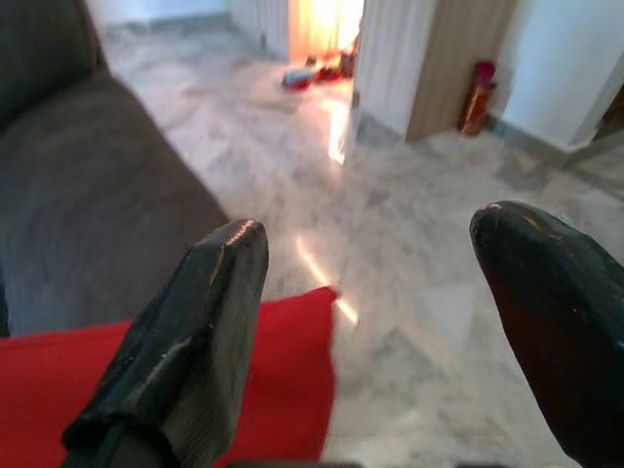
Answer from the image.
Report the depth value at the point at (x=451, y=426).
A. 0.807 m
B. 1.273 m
A
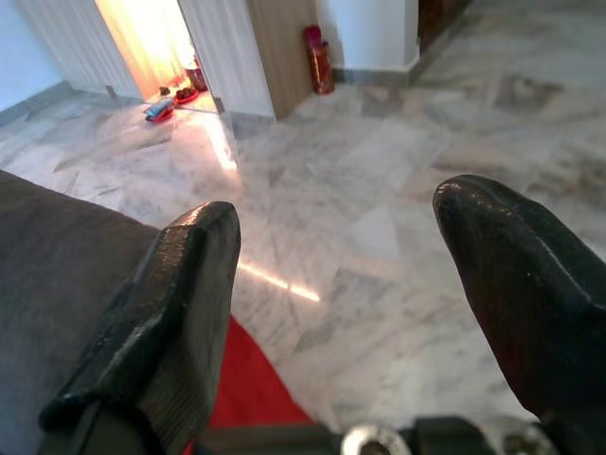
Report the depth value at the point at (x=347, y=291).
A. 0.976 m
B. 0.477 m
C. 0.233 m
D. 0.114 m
A
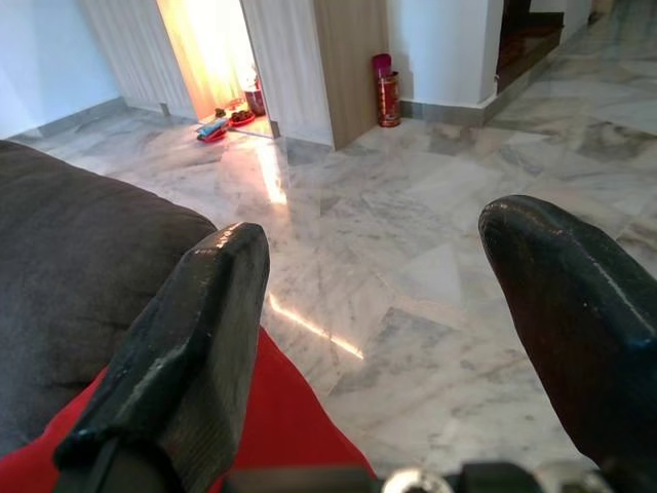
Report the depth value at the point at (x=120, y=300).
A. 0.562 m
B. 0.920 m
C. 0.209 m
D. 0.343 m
D
